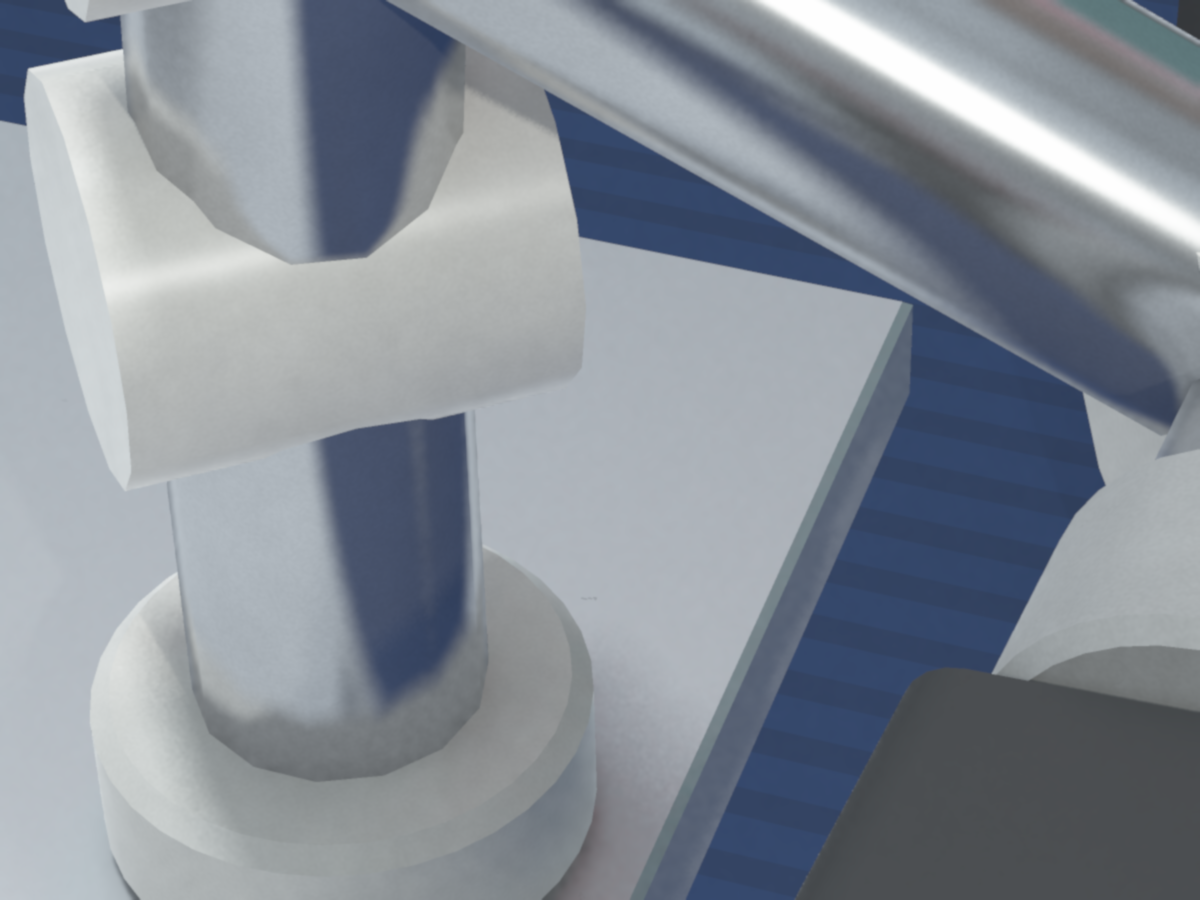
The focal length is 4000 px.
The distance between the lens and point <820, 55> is 58.5cm.
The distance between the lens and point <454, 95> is 64.5cm.
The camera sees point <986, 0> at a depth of 59.1cm.
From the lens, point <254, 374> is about 65.5cm away.
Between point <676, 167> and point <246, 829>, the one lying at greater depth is point <676, 167>.
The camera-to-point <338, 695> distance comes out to 72.2cm.
